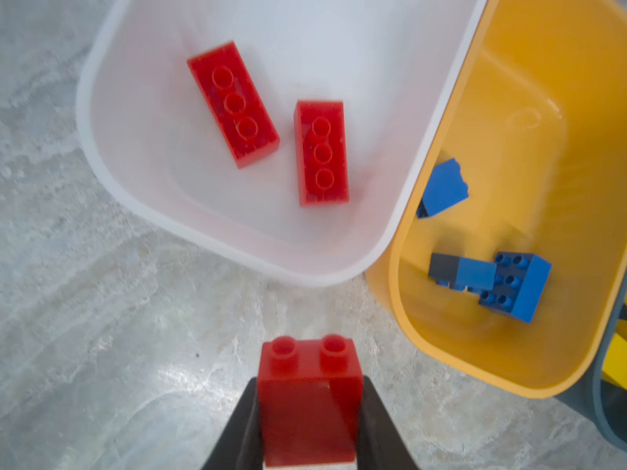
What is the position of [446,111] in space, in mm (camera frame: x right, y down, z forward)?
(75, -65, 151)

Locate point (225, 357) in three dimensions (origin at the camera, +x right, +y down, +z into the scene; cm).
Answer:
(-6.4, 8.4, 18.9)

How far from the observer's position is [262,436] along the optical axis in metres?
0.079

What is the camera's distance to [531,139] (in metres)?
0.243

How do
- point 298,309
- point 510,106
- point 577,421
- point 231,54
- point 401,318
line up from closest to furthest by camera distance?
point 401,318
point 231,54
point 298,309
point 510,106
point 577,421

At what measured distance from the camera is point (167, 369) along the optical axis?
180 mm

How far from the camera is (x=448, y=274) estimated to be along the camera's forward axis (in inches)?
7.82

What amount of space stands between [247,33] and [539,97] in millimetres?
254

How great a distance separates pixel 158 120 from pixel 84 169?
5.8 cm

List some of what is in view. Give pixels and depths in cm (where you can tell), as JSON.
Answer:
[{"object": "small red brick", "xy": [306, 406], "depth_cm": 7.8}, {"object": "white tub", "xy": [100, 122], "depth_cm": 12.0}, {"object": "yellow-orange tub", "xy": [589, 204], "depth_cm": 21.3}, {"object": "teal tub", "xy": [599, 391]}]

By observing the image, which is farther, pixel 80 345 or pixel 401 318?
pixel 80 345

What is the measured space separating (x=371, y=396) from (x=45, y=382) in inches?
8.43

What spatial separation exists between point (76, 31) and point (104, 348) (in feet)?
0.638

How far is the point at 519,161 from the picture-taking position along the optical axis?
241 millimetres

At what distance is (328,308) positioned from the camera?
0.206 meters

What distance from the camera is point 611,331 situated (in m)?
0.178

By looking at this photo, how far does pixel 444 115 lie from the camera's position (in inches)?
5.95

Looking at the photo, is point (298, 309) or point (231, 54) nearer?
point (231, 54)
